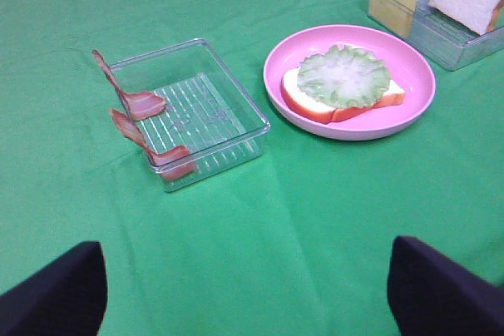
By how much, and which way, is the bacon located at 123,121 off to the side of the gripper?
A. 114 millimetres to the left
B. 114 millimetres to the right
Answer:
A.
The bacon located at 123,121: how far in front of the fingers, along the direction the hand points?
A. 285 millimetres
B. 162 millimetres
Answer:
A.
